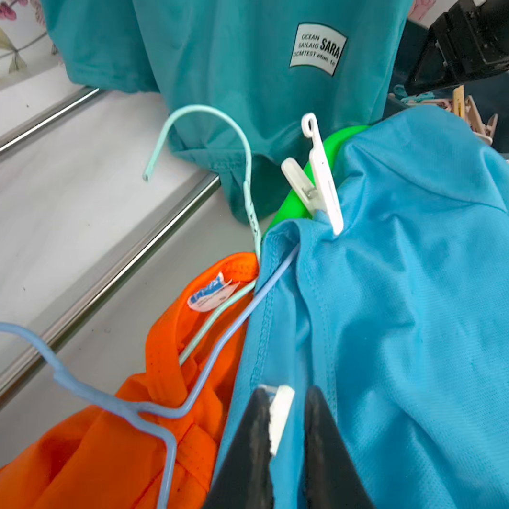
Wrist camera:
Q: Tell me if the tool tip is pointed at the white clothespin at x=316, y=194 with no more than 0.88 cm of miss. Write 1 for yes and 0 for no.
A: 0
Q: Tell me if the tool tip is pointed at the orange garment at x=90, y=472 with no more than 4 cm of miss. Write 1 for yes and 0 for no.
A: 0
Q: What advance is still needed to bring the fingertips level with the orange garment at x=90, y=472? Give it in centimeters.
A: 0.8 cm
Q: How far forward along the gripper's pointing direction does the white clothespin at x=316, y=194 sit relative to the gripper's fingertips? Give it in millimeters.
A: 141 mm
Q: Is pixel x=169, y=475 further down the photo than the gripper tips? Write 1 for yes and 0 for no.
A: 1
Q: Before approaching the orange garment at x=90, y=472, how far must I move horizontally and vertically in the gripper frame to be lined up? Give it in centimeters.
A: left 7.6 cm, down 4.7 cm
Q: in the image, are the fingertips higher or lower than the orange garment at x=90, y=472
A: higher
